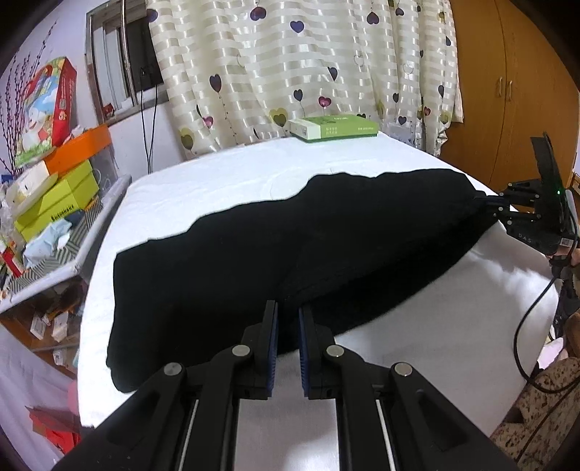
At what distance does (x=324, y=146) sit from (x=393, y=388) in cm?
53.4

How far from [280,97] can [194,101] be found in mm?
293

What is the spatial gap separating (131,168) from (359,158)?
72.9 cm

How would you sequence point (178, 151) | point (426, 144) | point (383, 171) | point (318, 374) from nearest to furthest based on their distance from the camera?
point (318, 374) → point (383, 171) → point (178, 151) → point (426, 144)

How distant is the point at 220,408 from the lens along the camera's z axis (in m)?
0.05

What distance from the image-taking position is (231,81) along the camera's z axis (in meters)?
0.49

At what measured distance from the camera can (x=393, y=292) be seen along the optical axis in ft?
0.57

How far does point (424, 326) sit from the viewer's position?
0.513 ft

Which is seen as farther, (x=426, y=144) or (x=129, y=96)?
(x=426, y=144)

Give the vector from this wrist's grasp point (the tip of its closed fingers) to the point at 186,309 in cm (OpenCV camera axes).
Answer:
(-8.4, 1.5, 4.0)

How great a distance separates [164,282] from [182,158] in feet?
2.07

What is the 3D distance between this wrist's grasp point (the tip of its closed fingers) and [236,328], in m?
0.05

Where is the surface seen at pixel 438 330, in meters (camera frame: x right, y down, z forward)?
(0.132, 0.070, 0.150)

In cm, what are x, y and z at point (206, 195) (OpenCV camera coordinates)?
(-13.5, -9.2, 35.5)

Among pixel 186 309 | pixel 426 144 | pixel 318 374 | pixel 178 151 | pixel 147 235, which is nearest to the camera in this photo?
pixel 318 374

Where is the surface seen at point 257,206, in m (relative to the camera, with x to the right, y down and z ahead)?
(-0.035, -0.054, 0.275)

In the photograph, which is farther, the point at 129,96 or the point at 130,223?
the point at 129,96

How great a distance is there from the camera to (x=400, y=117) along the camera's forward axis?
2.482 feet

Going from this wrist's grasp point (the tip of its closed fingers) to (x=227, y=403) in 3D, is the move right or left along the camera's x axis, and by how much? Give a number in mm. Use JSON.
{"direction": "left", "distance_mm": 17}

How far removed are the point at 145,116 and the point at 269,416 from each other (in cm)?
81.8

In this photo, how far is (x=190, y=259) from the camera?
8.39 inches

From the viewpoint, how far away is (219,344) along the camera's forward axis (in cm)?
15.0

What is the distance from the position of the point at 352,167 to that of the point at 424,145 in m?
0.81

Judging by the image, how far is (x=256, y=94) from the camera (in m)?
0.59

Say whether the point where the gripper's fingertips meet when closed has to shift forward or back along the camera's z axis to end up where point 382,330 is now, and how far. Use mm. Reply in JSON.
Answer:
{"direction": "forward", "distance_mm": 33}

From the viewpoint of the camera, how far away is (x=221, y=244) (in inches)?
8.87

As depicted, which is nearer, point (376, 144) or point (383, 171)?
point (383, 171)
